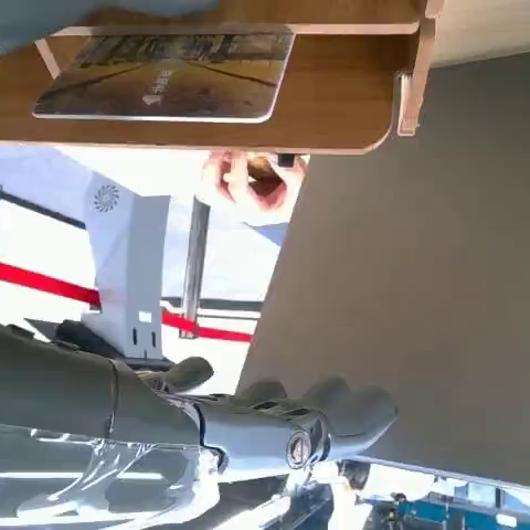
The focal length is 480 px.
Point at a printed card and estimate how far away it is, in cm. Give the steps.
Position in the image: (168, 74)
Edge pixels: (55, 75), (283, 75)
Apparent span = 283 - 55 = 228 px
True span ≈ 5.7 cm
Distance from the camera = focal length · true span / apparent span = 480 · 5.7 / 228 = 12.0 cm
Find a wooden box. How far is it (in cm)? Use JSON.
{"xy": [329, 120], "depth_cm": 14.2}
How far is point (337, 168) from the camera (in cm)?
28.8
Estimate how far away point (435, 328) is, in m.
0.20
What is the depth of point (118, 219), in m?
1.42
